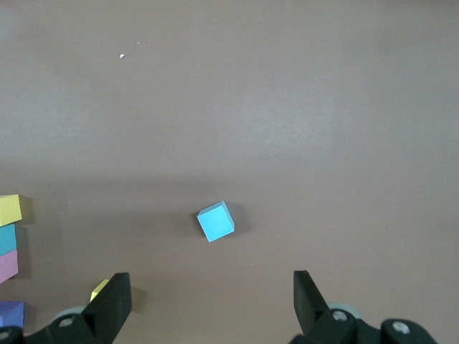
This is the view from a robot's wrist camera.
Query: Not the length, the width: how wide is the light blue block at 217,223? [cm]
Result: Around 6.5 cm, I'd say.
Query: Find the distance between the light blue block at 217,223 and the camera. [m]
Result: The camera is 0.582 m from the light blue block at 217,223.
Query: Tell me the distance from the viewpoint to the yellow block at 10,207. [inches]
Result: Looks like 24.3 in.
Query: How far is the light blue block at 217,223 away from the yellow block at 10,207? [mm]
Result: My estimate is 470 mm.
